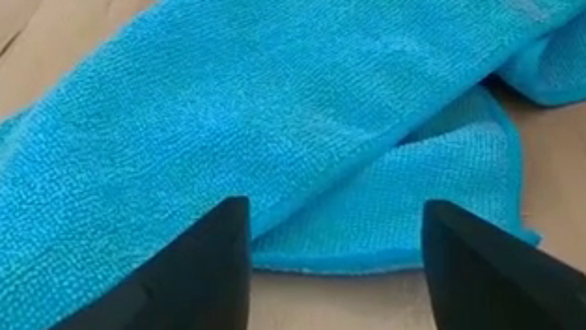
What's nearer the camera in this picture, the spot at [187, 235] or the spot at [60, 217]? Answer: The spot at [187, 235]
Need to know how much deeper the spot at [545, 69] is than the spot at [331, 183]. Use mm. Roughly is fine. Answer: ~51 mm
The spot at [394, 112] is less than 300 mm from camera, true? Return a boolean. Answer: True
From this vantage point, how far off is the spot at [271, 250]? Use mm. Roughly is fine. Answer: ~185 mm
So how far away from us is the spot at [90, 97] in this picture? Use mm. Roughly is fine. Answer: ~198 mm
